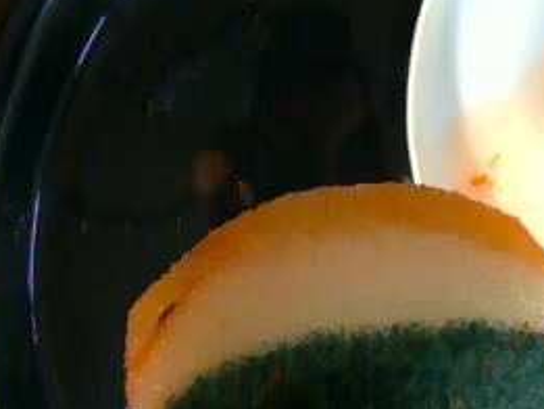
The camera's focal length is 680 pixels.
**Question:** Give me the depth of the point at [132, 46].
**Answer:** The estimated depth of the point at [132, 46] from the camera is 19.5cm.

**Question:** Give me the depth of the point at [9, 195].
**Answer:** The estimated depth of the point at [9, 195] from the camera is 19.8cm.

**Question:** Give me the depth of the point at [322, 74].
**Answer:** The estimated depth of the point at [322, 74] from the camera is 19.7cm.

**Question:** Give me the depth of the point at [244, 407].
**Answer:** The estimated depth of the point at [244, 407] from the camera is 7.4cm.

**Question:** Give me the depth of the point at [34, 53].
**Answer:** The estimated depth of the point at [34, 53] from the camera is 18.5cm.

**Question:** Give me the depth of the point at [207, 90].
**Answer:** The estimated depth of the point at [207, 90] from the camera is 19.9cm.

